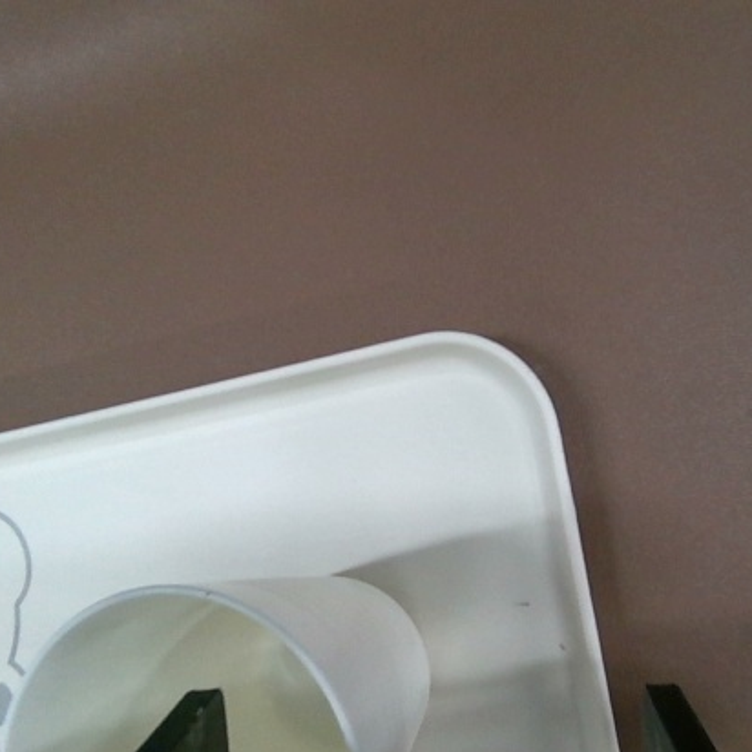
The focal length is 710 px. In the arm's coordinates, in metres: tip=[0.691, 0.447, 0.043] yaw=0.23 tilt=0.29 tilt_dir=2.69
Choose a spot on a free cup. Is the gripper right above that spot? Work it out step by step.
Free cup: pixel (316, 661)
Spot straight below the gripper: (474, 656)
Gap right in the image ≈ -0.013 m
Gap up in the image ≈ 0.016 m
Image right, in the arm's axes = (cos(yaw), sin(yaw)) = (cos(0.23), sin(0.23)) = (0.974, 0.228)
Image up, in the arm's axes = (-sin(yaw), cos(yaw)) = (-0.228, 0.974)
Move = gap right × image right + gap up × image up = -0.013 × (0.974, 0.228) + 0.016 × (-0.228, 0.974) = (-0.016, 0.013) m
Target = tip + move = (0.691, 0.447) + (-0.016, 0.013) = (0.675, 0.460) m
Distance to move = √((-0.016)² + 0.013²) = 0.021 m
Lined up (within 0.02 m)? 0.021 ≥ 0.02, so no
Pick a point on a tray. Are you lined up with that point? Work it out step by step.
Tray: pixel (400, 464)
Spot straight below the gripper: (474, 656)
Gap right in the image ≈ -0.022 m
Gap up in the image ≈ 0.056 m
Image right, in the arm's axes = (cos(yaw), sin(yaw)) = (cos(0.23), sin(0.23)) = (0.974, 0.228)
Image up, in the arm's axes = (-sin(yaw), cos(yaw)) = (-0.228, 0.974)
Move = gap right × image right + gap up × image up = -0.022 × (0.974, 0.228) + 0.056 × (-0.228, 0.974) = (-0.034, 0.050) m
Target = tip + move = (0.691, 0.447) + (-0.034, 0.050) = (0.657, 0.497) m
Distance to move = √((-0.034)² + 0.050²) = 0.060 m
Lined up (within 0.02 m)? 0.060 ≥ 0.02, so no
